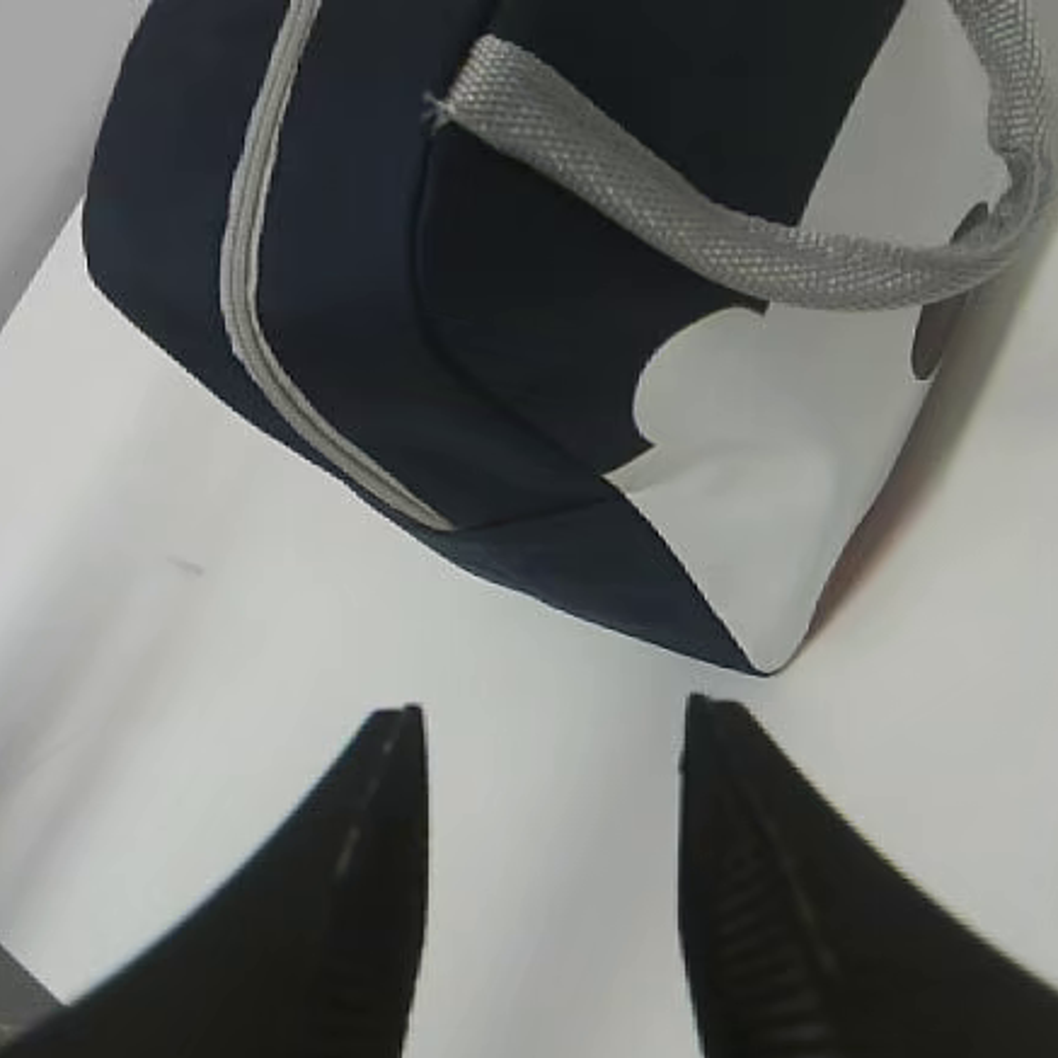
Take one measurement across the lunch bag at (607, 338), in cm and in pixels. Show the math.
Actual span ≈ 21.5 cm
Edge pixels: (153, 338), (930, 338)
Apparent span = 930 − 153 = 777 px
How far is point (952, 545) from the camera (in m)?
0.36
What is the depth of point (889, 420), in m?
0.35
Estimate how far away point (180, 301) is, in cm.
28.2
